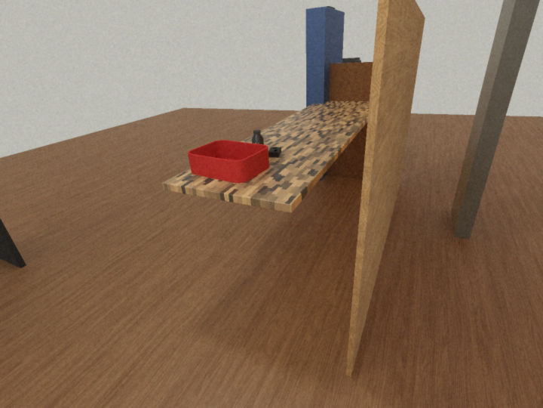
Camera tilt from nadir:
63°
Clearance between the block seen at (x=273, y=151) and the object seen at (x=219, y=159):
7.4 centimeters
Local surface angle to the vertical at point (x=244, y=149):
0°
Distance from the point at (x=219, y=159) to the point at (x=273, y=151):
30.5 centimeters
